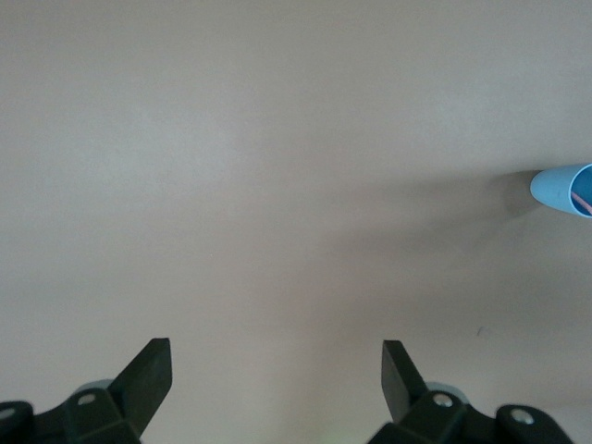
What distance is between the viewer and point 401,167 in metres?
0.59

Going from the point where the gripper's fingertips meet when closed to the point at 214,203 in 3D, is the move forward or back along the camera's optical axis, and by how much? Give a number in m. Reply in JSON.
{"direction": "forward", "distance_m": 0.433}

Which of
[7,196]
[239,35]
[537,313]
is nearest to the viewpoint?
[239,35]

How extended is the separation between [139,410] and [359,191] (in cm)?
51.3

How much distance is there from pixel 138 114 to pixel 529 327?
77.0cm

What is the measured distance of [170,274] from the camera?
61.6 centimetres

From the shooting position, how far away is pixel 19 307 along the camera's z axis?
0.62 m

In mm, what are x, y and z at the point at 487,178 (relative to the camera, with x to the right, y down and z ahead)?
(316, -80, 597)

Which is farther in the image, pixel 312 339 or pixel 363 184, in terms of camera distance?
pixel 312 339

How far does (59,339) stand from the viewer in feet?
2.08

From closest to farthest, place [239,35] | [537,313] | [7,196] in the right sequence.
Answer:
[239,35] < [7,196] < [537,313]

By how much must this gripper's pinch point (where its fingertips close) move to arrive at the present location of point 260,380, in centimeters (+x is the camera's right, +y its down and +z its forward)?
(-6.0, 22.1, 48.9)

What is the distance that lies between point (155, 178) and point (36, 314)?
328 millimetres

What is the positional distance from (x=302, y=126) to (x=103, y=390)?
517mm

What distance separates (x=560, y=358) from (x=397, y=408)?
0.71 m

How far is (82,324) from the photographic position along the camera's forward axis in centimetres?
63.0

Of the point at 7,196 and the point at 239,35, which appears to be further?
the point at 7,196

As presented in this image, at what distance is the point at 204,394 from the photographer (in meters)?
0.66

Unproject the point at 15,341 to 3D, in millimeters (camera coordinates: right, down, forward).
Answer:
(-505, 206, 634)

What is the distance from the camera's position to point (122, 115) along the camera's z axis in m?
0.57

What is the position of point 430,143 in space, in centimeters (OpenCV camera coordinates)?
(21.6, -13.5, 58.5)

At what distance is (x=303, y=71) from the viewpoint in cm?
56.3

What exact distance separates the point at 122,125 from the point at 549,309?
31.52 inches

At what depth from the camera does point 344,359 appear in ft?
2.13

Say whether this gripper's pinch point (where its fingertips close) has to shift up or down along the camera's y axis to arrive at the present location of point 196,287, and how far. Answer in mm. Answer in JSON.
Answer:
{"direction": "down", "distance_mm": 44}

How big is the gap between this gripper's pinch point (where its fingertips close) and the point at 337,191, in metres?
0.46
